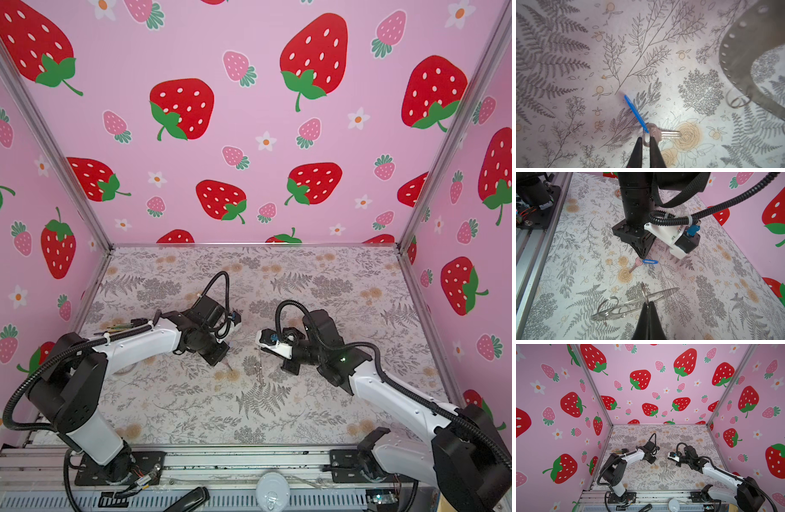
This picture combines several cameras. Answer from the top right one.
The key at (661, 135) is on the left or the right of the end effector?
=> right
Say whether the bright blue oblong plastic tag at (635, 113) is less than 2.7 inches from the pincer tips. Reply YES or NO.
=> YES
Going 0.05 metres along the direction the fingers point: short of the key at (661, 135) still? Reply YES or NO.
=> NO
